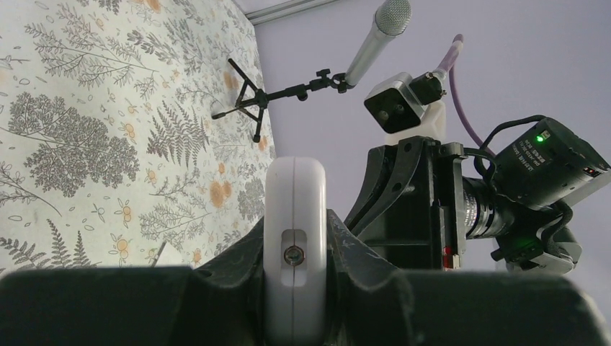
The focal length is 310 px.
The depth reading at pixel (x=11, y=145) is 23 cm.
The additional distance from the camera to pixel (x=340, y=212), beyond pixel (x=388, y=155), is 62 cm.
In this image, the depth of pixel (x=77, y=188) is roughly 28 cm.
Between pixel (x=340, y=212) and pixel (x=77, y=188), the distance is 67 cm.
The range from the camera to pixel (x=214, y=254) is 48 cm.
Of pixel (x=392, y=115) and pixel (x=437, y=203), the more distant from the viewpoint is pixel (x=392, y=115).
